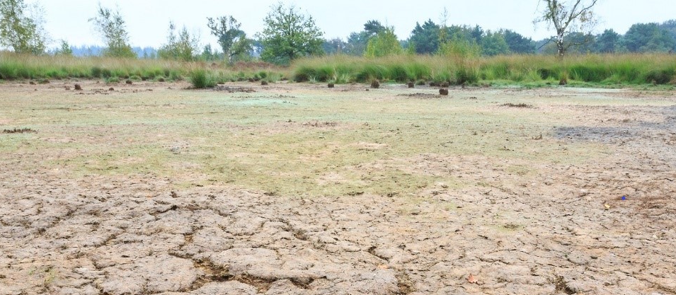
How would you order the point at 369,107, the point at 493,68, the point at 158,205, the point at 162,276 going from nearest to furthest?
the point at 162,276 → the point at 158,205 → the point at 369,107 → the point at 493,68

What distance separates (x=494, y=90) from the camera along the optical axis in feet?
34.9

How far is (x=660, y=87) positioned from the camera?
35.8 feet

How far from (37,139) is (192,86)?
758 centimetres

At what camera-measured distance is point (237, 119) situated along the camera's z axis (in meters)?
5.20

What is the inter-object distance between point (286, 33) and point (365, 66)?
16.8 metres

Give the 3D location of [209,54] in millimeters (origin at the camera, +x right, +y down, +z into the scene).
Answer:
(-9021, -6561, 38441)

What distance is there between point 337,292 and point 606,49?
58.7 metres

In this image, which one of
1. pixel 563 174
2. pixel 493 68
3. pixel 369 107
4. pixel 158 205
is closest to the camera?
pixel 158 205

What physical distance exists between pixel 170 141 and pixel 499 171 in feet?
7.53

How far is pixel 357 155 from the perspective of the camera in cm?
329

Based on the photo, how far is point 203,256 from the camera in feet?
5.53

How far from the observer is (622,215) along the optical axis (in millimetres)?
1977

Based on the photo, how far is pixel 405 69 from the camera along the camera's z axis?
575 inches

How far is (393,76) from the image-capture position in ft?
48.8

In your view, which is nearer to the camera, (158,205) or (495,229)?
(495,229)

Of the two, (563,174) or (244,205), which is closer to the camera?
(244,205)

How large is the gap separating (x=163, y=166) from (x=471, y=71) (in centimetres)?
1079

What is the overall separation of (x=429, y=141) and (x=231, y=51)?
38.5 metres

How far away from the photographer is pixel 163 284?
148cm

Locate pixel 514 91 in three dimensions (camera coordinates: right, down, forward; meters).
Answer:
(3.48, -1.10, 10.19)

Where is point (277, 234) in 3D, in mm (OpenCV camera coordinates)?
(-212, 311, 1882)

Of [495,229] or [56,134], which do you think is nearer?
[495,229]
